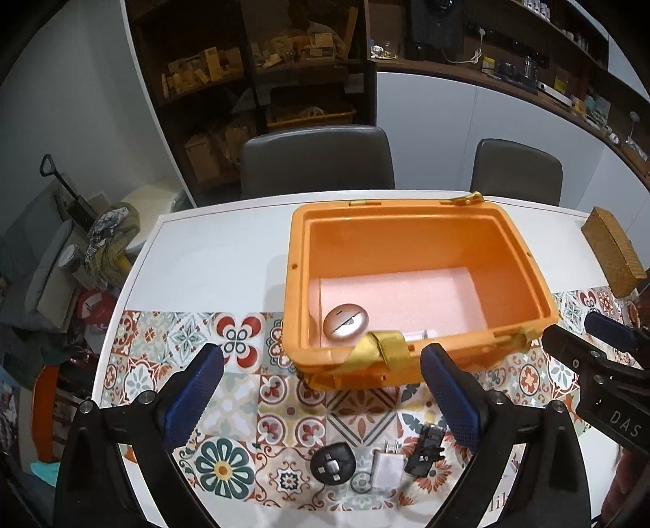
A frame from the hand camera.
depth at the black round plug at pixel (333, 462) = 8.9 in.
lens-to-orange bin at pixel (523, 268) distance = 9.1 in.
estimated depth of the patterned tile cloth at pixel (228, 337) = 14.2 in.
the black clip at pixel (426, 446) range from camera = 8.9 in.
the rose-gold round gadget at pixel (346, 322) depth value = 12.5 in.
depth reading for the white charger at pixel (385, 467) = 8.7 in.
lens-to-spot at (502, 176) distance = 19.1 in.
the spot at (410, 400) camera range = 11.2 in.
